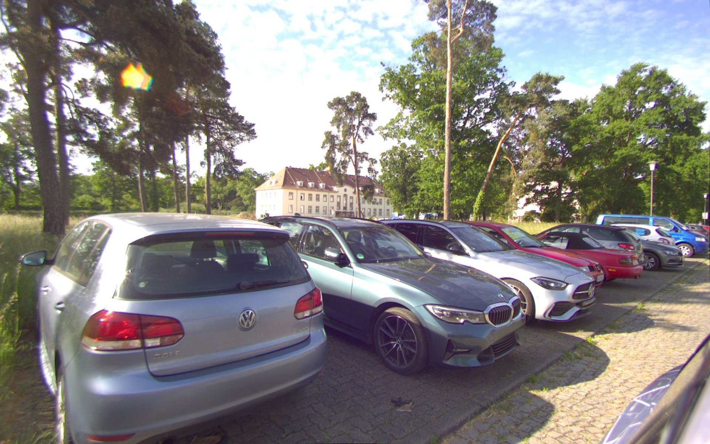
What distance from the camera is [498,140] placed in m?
48.7

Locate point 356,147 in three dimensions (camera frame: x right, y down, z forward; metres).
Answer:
(1.04, -11.13, 60.64)

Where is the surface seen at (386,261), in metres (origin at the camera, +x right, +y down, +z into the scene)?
(0.44, 0.52, 4.51)

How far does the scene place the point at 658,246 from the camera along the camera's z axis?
1217 centimetres

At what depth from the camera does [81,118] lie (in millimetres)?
9876

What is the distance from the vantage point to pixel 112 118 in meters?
10.2

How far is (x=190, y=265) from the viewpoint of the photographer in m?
4.50

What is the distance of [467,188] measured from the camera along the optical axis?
179 feet

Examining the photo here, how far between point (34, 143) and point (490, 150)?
170 ft

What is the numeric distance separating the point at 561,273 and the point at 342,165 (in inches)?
2257

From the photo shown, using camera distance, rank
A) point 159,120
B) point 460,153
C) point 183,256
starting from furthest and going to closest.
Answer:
point 460,153 > point 159,120 > point 183,256

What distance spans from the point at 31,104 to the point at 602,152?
66.4 m

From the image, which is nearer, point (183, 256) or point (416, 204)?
point (183, 256)

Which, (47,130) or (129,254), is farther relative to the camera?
(47,130)

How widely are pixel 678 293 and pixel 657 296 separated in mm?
838

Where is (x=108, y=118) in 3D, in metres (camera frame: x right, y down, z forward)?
(-6.72, -2.67, 10.22)

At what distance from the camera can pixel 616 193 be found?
174 ft

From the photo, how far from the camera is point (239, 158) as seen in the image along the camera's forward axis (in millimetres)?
48602

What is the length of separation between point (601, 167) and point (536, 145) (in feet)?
92.3

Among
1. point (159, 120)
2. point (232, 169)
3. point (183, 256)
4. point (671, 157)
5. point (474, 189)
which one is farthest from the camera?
point (671, 157)

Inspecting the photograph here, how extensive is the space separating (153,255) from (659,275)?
13451 millimetres

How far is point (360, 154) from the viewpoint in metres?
61.3

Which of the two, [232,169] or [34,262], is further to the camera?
[232,169]
